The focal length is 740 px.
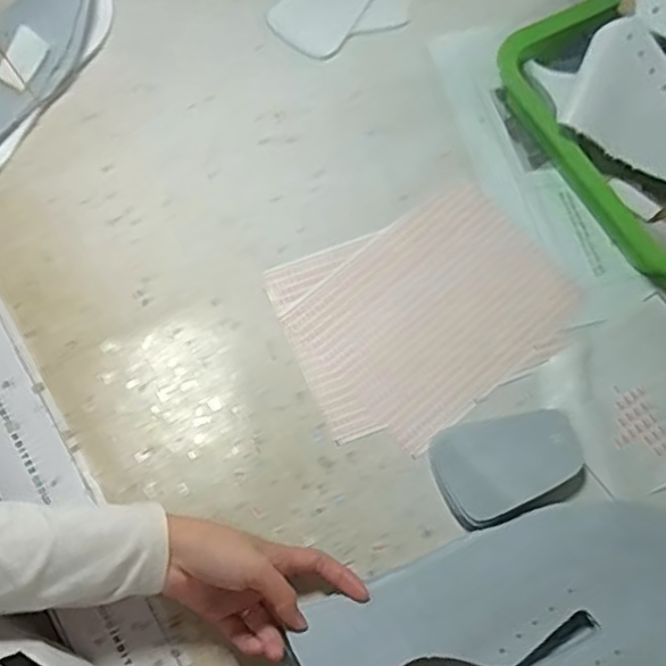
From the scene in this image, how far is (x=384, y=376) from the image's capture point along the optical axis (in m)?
0.586

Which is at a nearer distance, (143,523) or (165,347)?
(143,523)

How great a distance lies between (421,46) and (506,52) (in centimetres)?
7.6

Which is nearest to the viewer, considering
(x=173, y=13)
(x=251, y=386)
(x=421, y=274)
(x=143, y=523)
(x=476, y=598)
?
(x=143, y=523)

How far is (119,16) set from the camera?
68.8 centimetres

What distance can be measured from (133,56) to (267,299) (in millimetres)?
261

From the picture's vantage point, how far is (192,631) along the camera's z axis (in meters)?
0.480

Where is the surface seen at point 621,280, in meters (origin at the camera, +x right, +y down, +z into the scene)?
(0.228, -0.037, 0.643)

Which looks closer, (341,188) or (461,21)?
(341,188)

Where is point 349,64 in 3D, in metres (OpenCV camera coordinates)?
(0.010, -0.233, 0.705)

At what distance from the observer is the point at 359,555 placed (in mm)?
520

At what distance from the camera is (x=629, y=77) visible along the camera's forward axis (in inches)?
25.17

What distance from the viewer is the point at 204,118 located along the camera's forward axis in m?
0.662

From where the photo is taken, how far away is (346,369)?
582 millimetres

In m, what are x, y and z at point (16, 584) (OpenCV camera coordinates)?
(-0.185, 0.147, 0.396)

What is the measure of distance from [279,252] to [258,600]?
282 mm

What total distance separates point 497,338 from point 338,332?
126 millimetres

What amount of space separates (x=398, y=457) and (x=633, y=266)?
25.5cm

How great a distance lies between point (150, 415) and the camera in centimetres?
54.4

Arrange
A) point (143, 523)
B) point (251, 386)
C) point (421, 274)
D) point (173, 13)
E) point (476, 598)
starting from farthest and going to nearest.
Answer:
point (173, 13), point (421, 274), point (251, 386), point (476, 598), point (143, 523)

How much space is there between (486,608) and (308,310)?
0.855 ft

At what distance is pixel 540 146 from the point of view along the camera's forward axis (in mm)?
686

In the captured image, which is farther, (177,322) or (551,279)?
(551,279)
